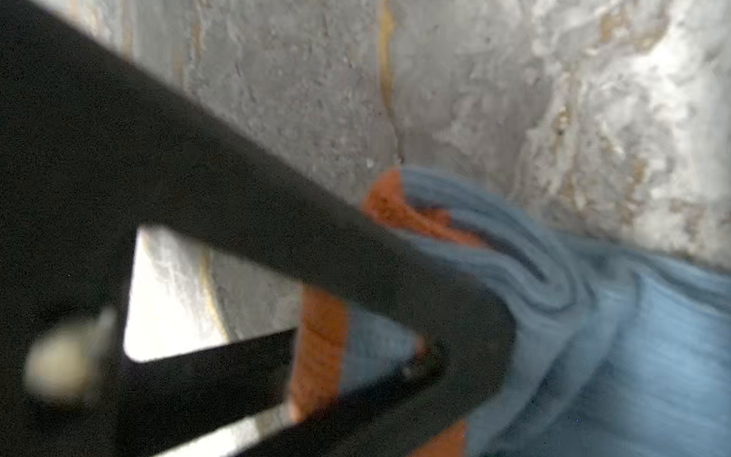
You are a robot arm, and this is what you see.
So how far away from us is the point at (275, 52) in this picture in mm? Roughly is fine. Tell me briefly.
88 mm.
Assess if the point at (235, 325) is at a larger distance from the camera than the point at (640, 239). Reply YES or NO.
YES
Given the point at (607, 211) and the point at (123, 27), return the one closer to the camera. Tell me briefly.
The point at (607, 211).
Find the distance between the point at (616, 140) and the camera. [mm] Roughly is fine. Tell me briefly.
The point at (616, 140) sits about 72 mm away.
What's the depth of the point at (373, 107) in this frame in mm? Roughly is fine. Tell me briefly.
The point at (373, 107) sits about 84 mm away.
